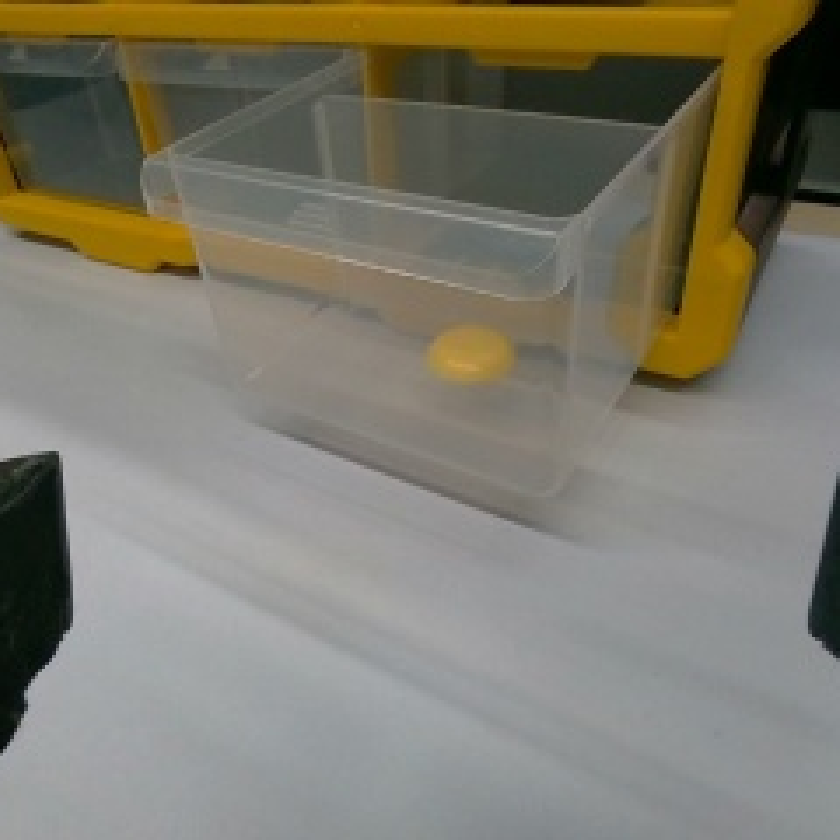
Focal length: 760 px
width (the small yellow disc @ (470, 358)): 14 millimeters.
the small yellow disc @ (470, 358) camera distance: 185 millimeters.
the small yellow disc @ (470, 358) overall length: 21 millimeters.
